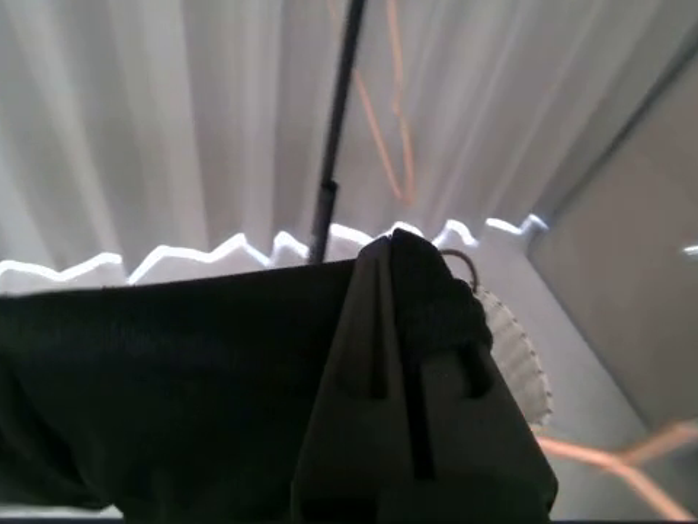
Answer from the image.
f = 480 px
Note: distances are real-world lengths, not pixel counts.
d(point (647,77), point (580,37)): 29 cm.
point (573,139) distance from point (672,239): 43 cm.
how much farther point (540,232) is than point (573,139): 26 cm.
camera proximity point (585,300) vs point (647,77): Point (647,77).
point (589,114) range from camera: 145 cm.
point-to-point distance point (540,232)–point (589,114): 49 cm.
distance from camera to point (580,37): 123 cm.
